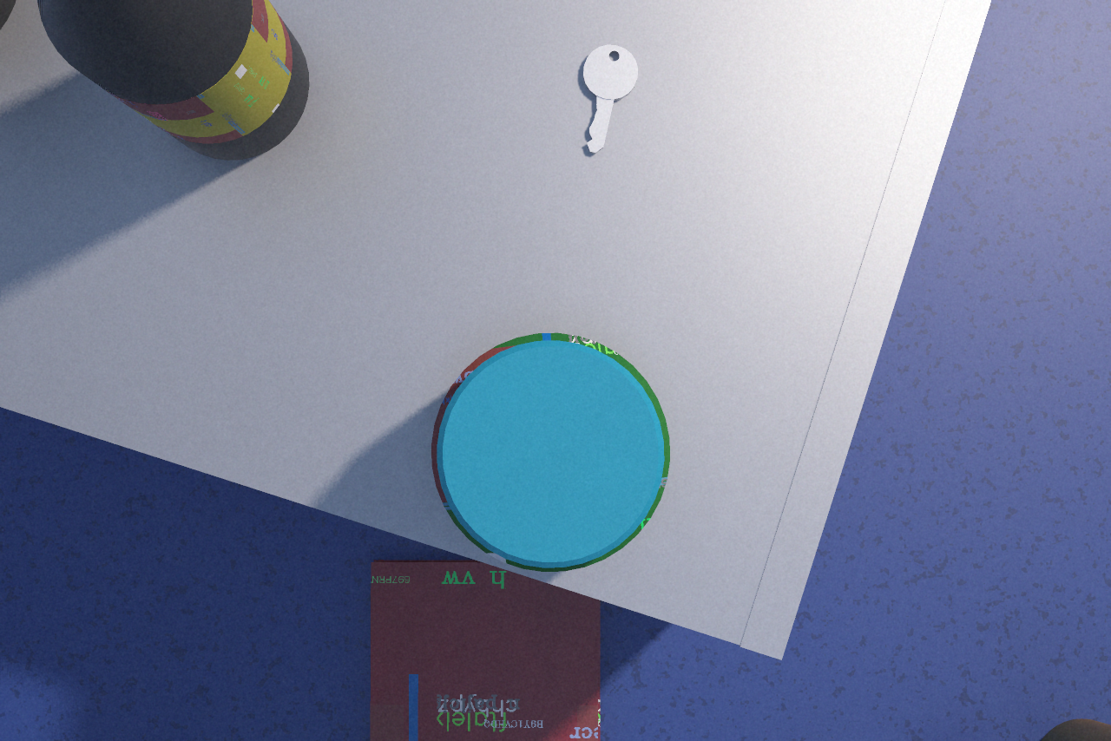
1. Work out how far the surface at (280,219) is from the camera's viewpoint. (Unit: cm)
About 61.3 centimeters
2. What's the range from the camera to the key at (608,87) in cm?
About 61.0 centimeters
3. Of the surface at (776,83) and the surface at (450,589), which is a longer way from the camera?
The surface at (450,589)
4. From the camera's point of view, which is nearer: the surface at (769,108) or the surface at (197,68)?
The surface at (197,68)
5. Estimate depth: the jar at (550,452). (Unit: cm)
About 51.6 centimeters
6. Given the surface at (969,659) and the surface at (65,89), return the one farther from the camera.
The surface at (969,659)
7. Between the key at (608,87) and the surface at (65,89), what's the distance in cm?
About 20.8 centimeters
